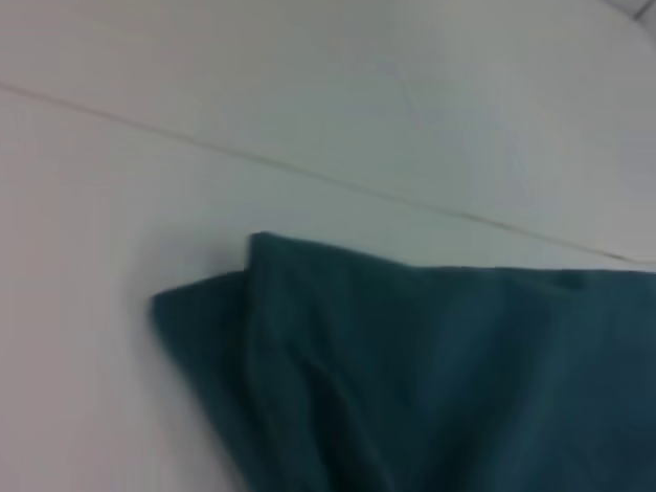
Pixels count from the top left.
How far away does the surface at (241, 360) sit from the point where this was shot?
Options: 4 in | 1 in | 2 in | 9 in
9 in
How far away does the surface at (150, 385) sit from the point where this was shot?
Options: 2 in | 8 in | 4 in
8 in
How far away does the surface at (205, 307) sit from the point where this was shot?
Options: 2 in | 9 in | 4 in
9 in
How far away does the surface at (496, 124) sit from the point where this was shot?
Options: 35 in | 19 in
19 in
How far away does the surface at (462, 237) sit from the point where this was shot?
Options: 7 in | 3 in | 15 in | 32 in
15 in
How far away does the surface at (637, 88) sit from the point where this was shot?
Options: 30 in | 17 in | 6 in | 10 in
30 in
Under 13 in from the camera, the surface at (383, 67)?
Options: Yes | No
No
